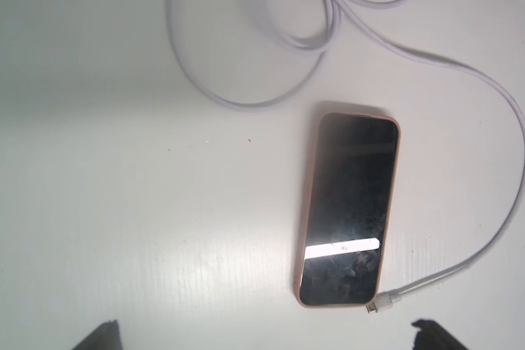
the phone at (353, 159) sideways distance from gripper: Right: 6.9cm.
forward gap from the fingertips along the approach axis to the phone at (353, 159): 15.2cm.
